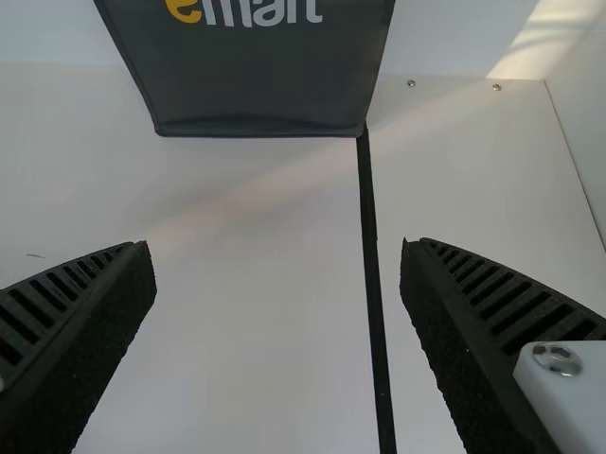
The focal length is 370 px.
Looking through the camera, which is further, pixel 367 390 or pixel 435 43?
pixel 435 43

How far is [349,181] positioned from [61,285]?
44.3 cm

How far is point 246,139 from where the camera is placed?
52.8 cm

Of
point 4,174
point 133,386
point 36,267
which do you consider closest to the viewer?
point 133,386

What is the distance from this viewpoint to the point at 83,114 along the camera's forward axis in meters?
0.535

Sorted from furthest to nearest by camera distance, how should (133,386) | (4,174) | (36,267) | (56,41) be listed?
1. (56,41)
2. (4,174)
3. (36,267)
4. (133,386)

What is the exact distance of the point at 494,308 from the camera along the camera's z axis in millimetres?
81

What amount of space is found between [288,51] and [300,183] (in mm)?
168

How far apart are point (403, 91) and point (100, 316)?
58.7 cm

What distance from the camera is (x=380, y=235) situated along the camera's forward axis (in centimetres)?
47.4

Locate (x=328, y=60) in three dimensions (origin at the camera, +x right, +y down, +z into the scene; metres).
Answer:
(0.027, -0.185, 0.411)

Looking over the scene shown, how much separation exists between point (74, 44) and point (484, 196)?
2.070 feet

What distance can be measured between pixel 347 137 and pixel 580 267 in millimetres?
350

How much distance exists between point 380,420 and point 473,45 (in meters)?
0.531

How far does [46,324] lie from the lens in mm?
77

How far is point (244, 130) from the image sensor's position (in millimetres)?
518

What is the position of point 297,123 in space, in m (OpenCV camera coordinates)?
(-0.008, -0.142, 0.510)

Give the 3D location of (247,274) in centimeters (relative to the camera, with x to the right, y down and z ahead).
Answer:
(-6.7, 5.8, 44.5)

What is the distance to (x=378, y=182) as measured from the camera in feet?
1.668

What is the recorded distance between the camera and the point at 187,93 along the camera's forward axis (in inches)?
17.89

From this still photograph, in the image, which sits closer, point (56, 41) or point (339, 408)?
point (339, 408)

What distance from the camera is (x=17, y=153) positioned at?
0.502 m

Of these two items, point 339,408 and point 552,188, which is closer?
point 339,408
